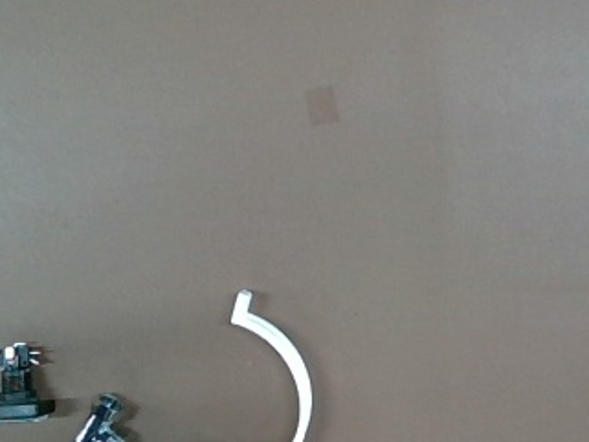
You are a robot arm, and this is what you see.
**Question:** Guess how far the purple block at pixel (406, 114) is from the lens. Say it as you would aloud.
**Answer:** Not in frame

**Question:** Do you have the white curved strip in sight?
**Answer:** Yes

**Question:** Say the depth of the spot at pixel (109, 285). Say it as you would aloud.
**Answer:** Sixty-two centimetres

